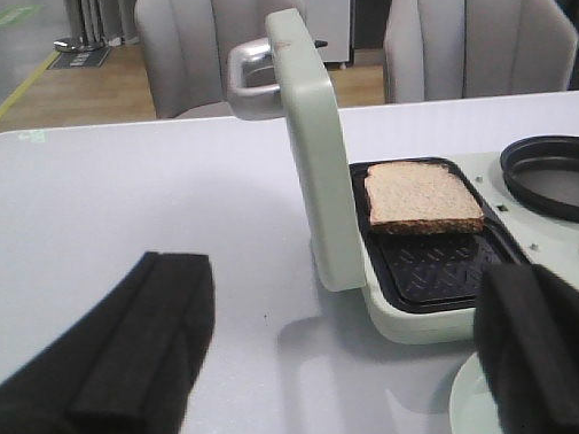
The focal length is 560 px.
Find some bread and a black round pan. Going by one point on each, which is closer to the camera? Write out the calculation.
Bread: pixel (416, 196), depth ≈ 54.8 cm
Black round pan: pixel (577, 179), depth ≈ 62.0 cm
Depths: 54.8 < 62.0
Answer: bread
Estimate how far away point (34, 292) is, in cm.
53.7
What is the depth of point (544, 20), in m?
1.361
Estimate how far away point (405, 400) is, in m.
0.425
